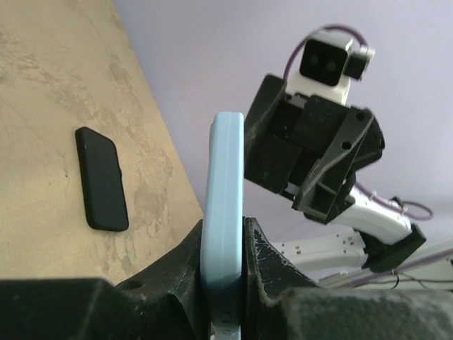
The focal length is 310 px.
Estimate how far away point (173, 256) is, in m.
0.095
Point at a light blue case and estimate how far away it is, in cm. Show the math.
Location: (223, 207)
Edge pixels: (203, 225), (242, 225)
Size in pixels = 242 − 203 = 39 px
Physical size ≈ 1.1 cm
Depth = focal length × physical size ÷ size in pixels = 310 × 1.1 ÷ 39 = 8.7 cm
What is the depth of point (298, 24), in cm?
75.1
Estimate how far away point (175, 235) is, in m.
0.615
